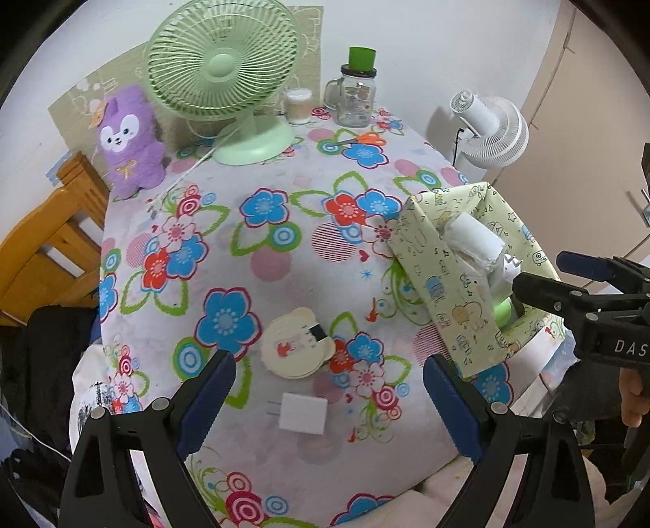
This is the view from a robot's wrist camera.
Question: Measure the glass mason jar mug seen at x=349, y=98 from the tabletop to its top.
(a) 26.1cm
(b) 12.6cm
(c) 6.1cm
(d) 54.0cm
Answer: (b)

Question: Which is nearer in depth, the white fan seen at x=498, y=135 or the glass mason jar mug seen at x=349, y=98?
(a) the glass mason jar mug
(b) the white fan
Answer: (a)

